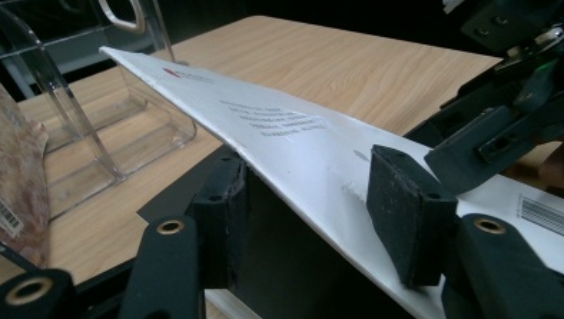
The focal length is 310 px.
What's the range from the camera to the surface at (92, 305)? Give it in metres.
The estimated depth of the surface at (92, 305) from the camera is 0.061 metres.

Which one's nearer, the surface at (498, 112) or the surface at (146, 213)?
Of the surface at (498, 112) and the surface at (146, 213), the lower depth value goes to the surface at (498, 112).

How far from the camera would you say the surface at (249, 76) is? Give it in metres.
The camera sees the surface at (249, 76) at a depth of 0.400 metres.

Please determine whether the surface at (395, 53) is closer to the camera than the surface at (543, 109). Write 1 for yes and 0 for no.
0

